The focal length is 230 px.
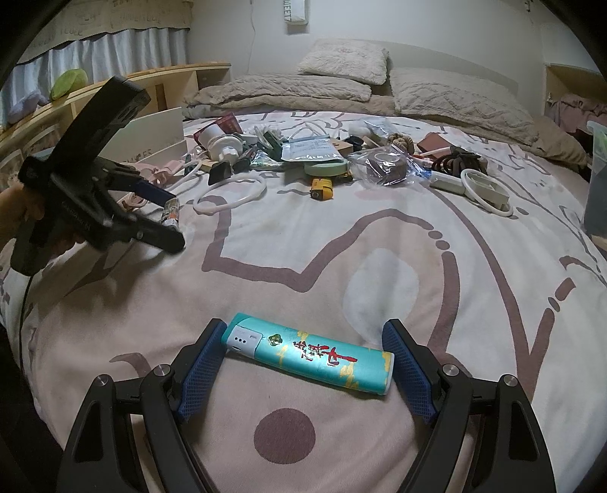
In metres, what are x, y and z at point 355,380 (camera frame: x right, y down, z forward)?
(0.020, 0.048, 0.084)

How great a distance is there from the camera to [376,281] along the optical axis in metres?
0.129

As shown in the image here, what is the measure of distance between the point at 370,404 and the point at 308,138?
0.315 m

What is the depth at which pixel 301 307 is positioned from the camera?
0.119 m

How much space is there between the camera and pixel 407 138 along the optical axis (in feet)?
0.865

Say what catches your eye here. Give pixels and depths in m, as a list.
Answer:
- bed (379,246): 0.153 m
- lighter (308,355): 0.094 m

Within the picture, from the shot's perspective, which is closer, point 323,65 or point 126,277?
point 126,277

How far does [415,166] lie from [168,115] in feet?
1.318

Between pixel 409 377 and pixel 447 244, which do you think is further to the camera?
pixel 447 244

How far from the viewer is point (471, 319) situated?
0.102m

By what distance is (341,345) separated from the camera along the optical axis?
0.097 m

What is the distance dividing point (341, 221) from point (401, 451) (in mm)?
156

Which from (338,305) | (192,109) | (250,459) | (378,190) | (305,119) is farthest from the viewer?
(192,109)

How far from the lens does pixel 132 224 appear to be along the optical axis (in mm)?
122

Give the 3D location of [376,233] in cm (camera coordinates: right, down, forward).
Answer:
(5.1, -2.1, 16.5)

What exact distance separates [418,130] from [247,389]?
692mm

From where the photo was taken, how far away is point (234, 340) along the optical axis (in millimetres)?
100

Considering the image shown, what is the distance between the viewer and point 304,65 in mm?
760
